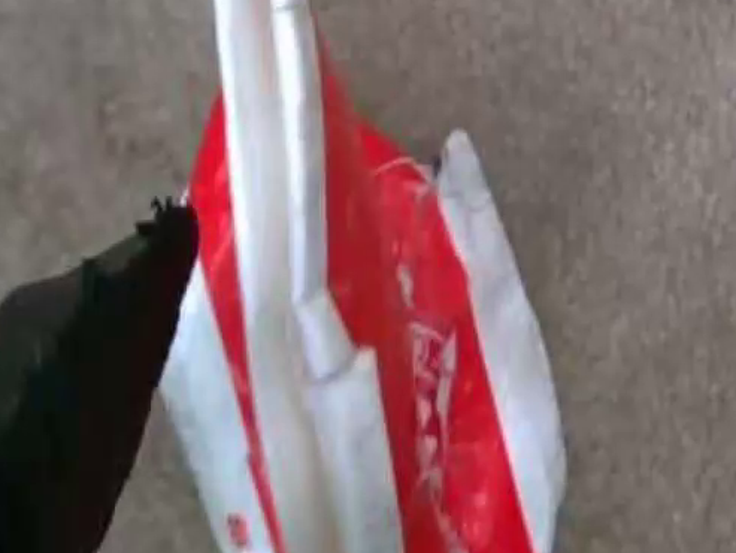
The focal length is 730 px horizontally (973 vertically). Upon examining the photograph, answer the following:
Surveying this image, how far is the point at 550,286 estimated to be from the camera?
173 mm

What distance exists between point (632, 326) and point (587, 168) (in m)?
0.032

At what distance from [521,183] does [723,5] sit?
6.2cm

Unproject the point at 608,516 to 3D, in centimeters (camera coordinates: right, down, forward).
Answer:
(6.0, 4.5, 17.7)

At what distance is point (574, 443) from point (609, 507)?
0.016 metres

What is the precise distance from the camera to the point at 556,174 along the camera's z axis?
17.2cm

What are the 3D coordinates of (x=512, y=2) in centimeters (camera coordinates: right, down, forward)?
(3.5, -4.9, 16.9)

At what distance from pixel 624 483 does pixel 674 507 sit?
0.046 ft

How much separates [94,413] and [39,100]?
0.090m

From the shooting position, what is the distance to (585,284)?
174mm

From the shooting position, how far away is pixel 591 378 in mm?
175

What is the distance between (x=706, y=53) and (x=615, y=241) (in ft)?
0.139

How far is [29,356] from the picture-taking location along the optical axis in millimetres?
86

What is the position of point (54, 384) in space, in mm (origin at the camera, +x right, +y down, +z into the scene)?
(-35, 9, 87)

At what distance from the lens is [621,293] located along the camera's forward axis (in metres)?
0.174

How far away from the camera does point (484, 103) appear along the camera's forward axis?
0.170 metres

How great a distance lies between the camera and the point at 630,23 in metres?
0.171

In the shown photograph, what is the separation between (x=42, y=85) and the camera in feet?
0.542
